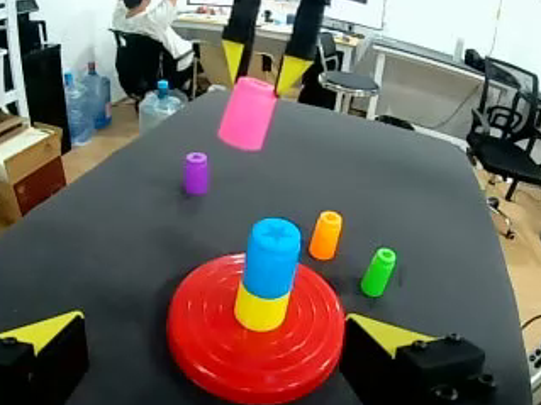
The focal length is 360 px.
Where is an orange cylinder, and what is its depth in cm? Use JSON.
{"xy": [328, 226], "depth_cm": 40.4}
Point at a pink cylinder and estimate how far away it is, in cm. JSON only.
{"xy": [248, 114], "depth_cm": 28.5}
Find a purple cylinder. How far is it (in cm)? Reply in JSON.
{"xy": [195, 166], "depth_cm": 51.2}
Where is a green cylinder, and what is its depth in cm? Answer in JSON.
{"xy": [380, 268], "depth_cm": 35.1}
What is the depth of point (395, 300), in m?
0.363
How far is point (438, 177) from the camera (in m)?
0.642
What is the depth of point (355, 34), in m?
2.408
